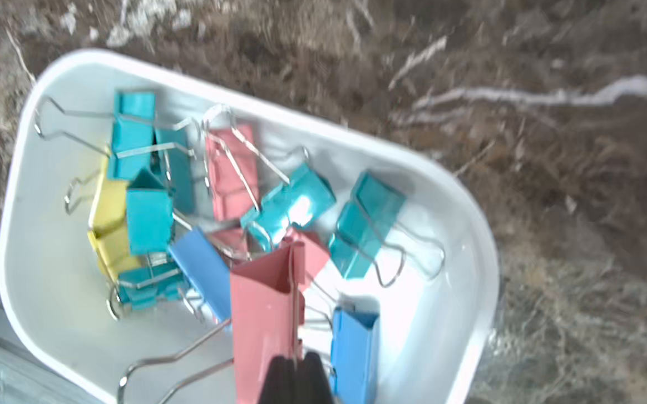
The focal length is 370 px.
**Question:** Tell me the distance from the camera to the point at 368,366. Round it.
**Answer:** 22 centimeters

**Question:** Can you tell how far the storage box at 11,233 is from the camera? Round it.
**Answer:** 20 centimeters

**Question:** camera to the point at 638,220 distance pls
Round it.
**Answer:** 20 centimeters

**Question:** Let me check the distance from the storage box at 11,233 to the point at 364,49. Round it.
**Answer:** 22 centimeters

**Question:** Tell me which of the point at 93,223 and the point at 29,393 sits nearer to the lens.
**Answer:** the point at 93,223

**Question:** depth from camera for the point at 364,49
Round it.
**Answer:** 21 centimeters

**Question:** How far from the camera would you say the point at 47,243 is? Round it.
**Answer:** 21 centimeters

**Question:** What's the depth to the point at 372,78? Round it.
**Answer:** 21 centimeters

